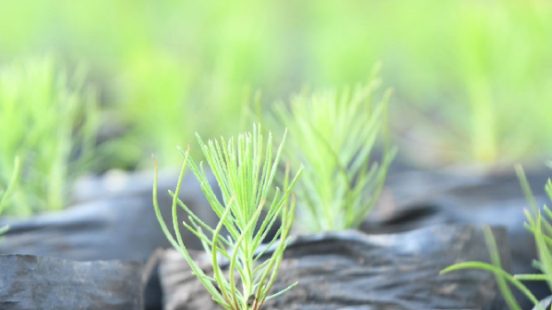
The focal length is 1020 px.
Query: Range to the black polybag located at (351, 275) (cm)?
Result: 25.0
